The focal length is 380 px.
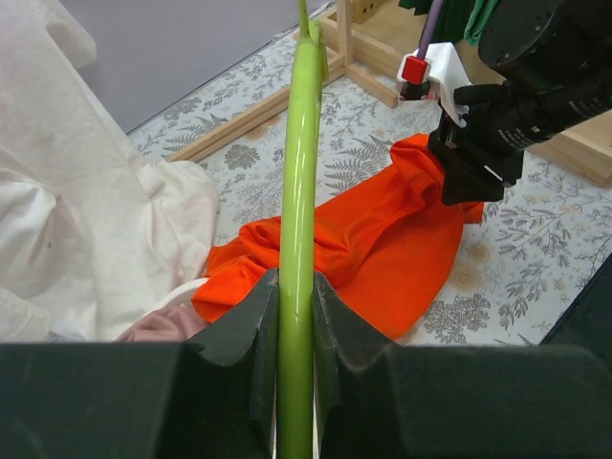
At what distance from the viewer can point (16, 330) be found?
0.991ft

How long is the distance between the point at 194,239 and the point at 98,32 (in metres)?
0.365

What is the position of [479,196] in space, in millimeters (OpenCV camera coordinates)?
(182, -37, 375)

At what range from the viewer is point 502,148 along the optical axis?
0.330m

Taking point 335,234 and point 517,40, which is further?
point 335,234

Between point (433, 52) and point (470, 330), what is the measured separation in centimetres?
31.5

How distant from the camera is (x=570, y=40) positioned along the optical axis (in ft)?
0.784

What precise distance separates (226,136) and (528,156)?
49.4cm

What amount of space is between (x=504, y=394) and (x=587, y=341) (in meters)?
0.517

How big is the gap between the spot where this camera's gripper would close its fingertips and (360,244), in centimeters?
31.8

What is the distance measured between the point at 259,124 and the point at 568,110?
50.5cm

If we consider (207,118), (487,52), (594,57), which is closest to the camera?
(594,57)

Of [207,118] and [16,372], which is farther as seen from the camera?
[207,118]

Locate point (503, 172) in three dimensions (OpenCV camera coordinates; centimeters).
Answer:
(19.0, -5.6, 34.5)

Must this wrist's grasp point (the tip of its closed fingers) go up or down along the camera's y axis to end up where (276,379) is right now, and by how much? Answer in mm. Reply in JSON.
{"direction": "down", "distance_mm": 24}

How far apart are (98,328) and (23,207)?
0.540 ft

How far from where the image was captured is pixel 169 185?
55.7cm

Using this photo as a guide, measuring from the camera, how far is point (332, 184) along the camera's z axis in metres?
0.600

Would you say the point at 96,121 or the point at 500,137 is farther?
the point at 96,121

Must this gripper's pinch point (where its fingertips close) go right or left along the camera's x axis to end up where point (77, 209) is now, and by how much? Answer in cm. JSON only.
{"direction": "left", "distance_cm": 26.8}

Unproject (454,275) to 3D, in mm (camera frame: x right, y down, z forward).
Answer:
(205, 56, 490)

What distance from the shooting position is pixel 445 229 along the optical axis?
0.484 m

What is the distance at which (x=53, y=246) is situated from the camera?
0.353 metres

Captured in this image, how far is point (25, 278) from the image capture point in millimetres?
341

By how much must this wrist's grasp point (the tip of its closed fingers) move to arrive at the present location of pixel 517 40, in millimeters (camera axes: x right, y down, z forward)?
(151, -149, 103)

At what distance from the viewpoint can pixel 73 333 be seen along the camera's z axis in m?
0.416

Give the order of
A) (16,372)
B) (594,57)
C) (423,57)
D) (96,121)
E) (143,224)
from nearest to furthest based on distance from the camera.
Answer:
(16,372), (594,57), (423,57), (96,121), (143,224)
